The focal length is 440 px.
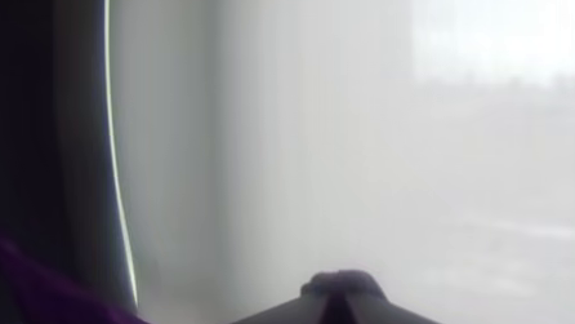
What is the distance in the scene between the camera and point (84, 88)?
4.315ft

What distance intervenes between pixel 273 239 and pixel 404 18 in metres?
0.445

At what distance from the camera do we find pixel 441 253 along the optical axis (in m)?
0.576

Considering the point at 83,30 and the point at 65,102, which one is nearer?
the point at 83,30

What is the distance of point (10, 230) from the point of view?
1.464 metres

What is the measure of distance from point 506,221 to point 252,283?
0.522m

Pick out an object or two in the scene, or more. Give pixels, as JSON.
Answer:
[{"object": "shirt", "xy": [70, 307]}]

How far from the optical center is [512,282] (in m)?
0.510

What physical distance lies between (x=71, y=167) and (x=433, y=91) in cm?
136.1

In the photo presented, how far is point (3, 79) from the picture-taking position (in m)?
1.404

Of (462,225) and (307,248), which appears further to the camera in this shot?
(307,248)

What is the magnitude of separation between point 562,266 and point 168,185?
2.743ft

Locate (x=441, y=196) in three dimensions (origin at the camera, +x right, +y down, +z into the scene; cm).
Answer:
(20.6, 4.6, 56.8)

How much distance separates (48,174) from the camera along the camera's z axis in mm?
1569

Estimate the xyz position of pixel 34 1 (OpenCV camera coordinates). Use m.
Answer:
(-1.008, -0.628, 1.454)

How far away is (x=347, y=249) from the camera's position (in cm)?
68.8

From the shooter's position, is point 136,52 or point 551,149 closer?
point 551,149

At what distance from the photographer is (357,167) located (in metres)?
0.652
